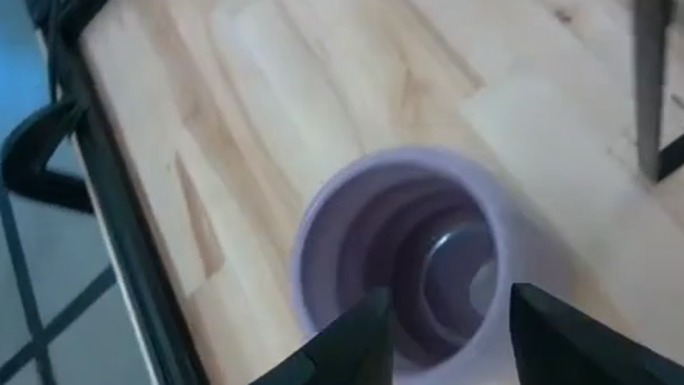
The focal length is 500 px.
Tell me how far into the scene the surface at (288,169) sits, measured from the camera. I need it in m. About 0.334m.
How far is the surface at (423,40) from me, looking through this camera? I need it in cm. About 30.1cm.
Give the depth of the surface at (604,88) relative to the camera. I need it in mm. About 238mm.
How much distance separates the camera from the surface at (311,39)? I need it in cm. About 34.9cm.
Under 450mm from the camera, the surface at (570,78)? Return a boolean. True
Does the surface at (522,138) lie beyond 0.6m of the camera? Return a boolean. False
